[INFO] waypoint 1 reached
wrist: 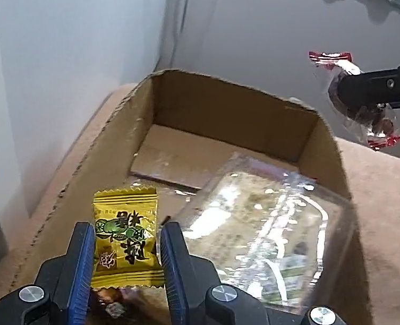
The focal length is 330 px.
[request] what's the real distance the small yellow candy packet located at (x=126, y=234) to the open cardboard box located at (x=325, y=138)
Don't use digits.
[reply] Twenty-one centimetres.
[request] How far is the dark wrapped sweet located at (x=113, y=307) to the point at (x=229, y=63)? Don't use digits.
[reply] Seventy centimetres.
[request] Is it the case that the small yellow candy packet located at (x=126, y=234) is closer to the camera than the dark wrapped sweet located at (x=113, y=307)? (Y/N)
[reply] Y.
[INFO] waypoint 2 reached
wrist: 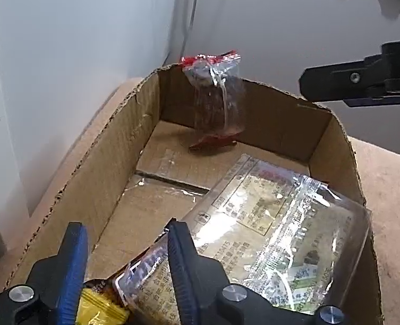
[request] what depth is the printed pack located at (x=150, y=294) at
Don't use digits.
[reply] Thirteen centimetres.
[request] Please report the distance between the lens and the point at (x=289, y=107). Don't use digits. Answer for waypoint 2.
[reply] Twenty-nine centimetres.
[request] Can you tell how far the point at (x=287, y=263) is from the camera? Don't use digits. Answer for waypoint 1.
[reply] Fifteen centimetres.
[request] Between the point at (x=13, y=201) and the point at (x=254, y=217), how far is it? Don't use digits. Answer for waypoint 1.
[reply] Fifteen centimetres.
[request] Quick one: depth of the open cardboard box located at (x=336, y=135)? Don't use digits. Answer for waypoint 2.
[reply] Twenty-six centimetres.
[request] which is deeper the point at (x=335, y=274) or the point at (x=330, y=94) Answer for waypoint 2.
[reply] The point at (x=330, y=94).
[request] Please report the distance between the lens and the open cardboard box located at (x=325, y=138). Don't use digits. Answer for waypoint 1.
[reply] Twenty-seven centimetres.
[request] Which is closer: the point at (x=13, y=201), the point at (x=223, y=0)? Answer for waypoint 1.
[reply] The point at (x=13, y=201).
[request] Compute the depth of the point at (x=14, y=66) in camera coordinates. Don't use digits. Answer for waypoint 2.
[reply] Sixteen centimetres.
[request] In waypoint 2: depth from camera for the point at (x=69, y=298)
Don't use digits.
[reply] Eight centimetres.
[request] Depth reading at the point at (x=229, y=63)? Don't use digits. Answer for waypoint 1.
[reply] Seventy-seven centimetres.
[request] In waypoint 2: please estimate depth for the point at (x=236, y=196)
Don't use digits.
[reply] Seventeen centimetres.
